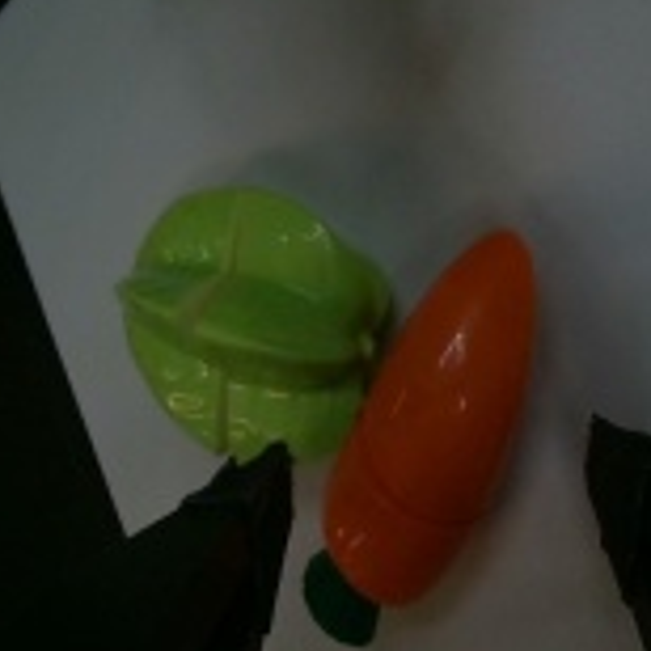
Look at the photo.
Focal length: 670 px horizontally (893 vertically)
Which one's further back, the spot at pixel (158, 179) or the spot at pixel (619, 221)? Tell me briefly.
My answer is the spot at pixel (158, 179).
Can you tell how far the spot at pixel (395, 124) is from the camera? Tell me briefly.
Around 7.2 inches.
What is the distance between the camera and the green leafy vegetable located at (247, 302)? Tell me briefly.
It's 6.4 inches away.
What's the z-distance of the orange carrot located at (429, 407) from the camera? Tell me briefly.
5.6 inches, roughly.
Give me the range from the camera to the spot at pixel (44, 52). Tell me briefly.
9.7 inches, roughly.
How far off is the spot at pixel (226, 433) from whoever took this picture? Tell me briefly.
6.6 inches or so.
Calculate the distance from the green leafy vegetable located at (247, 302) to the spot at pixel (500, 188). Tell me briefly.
approx 2.7 inches
